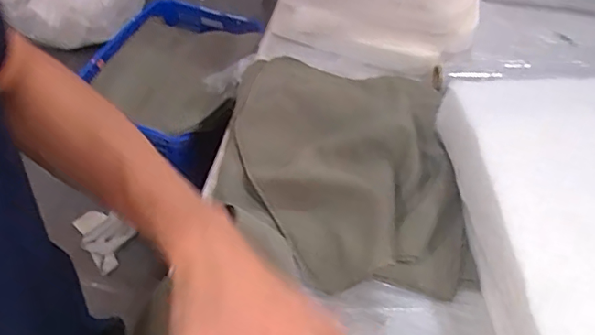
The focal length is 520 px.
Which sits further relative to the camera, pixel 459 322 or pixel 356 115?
pixel 356 115

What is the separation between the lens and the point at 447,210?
93.0cm

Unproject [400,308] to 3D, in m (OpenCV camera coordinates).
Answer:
(0.170, 0.233, 0.863)

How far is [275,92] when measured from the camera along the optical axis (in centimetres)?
113.2

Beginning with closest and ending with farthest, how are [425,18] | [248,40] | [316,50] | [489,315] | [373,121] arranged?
[489,315]
[373,121]
[425,18]
[316,50]
[248,40]

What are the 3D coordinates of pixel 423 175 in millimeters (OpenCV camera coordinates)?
(233, 14, 968)

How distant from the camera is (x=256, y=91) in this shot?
3.779 ft

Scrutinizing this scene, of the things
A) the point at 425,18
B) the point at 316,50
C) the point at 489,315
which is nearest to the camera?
the point at 489,315

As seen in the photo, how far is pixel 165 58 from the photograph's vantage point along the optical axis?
1.823 meters

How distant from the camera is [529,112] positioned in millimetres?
930

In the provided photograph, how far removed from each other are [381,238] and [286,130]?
13.41 inches

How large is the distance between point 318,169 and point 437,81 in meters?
0.433

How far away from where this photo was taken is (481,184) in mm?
835

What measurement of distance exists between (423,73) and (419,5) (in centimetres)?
16.7

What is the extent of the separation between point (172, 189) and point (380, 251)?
49.8cm

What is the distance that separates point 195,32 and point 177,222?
1627mm

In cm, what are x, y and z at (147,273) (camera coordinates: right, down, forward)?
(-46.1, 32.6, 161.3)

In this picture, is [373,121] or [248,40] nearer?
[373,121]

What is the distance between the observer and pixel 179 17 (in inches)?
75.97

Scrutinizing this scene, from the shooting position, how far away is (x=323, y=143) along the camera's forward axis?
1029 millimetres

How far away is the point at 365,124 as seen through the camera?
1.043 m

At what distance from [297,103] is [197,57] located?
31.98 inches

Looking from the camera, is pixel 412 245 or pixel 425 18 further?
pixel 425 18
